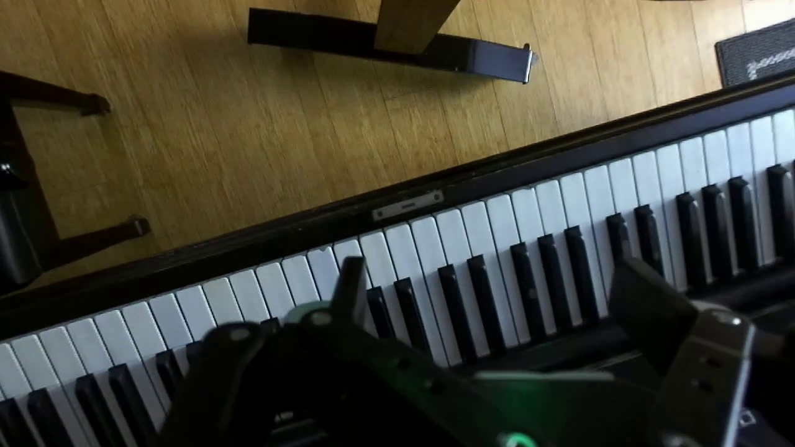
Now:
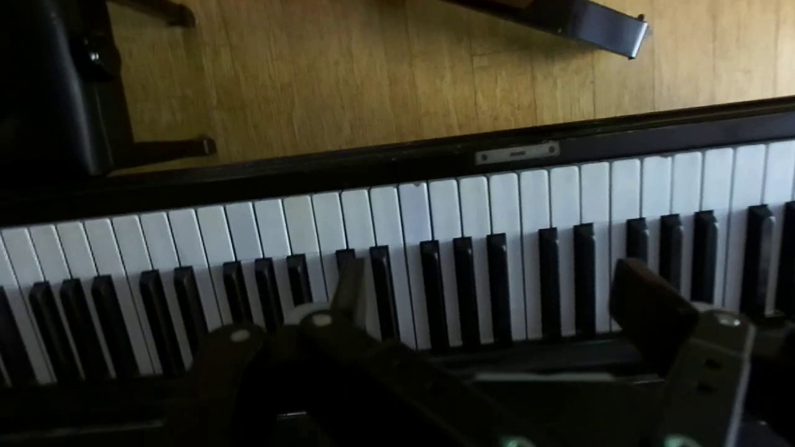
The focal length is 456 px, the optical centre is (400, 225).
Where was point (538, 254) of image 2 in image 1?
[442, 290]
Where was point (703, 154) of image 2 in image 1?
[559, 181]
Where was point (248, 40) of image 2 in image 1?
[166, 118]
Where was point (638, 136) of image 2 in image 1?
[505, 174]
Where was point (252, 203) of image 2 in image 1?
[174, 294]
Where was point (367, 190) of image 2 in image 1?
[279, 262]
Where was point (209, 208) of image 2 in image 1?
[133, 305]
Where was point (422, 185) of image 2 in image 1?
[328, 248]
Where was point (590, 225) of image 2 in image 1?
[480, 256]
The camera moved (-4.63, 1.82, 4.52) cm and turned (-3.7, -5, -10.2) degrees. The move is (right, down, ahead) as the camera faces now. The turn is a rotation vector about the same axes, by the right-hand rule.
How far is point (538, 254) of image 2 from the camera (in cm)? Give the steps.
Same point in image 1: (442, 290)
Lens distortion: small
Without the rotation = (442, 290) rotated by (3.7, 5, 10.2) degrees = (472, 271)
Parallax in x = 472 - 538 = -66 px
Pixels from centre = 472 - 400 = 72 px
Depth = (focal length * move right - pixels from centre * move ahead) / parallax = (456 * (-4.63) - 72 * 4.52) / (-66) = (-2111.28 - 325.44) / (-66) = -2436.72 / (-66) = 36.9 cm
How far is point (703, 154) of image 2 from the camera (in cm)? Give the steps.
Same point in image 1: (559, 181)
Lens distortion: small
Without the rotation = (559, 181) rotated by (3.7, 5, 10.2) degrees = (614, 183)
Parallax in x = 614 - 703 = -89 px
Pixels from centre = 614 - 400 = 214 px
Depth = (focal length * move right - pixels from centre * move ahead) / parallax = (456 * (-4.63) - 214 * 4.52) / (-89) = (-2111.28 - 967.28) / (-89) = -3078.56 / (-89) = 34.6 cm
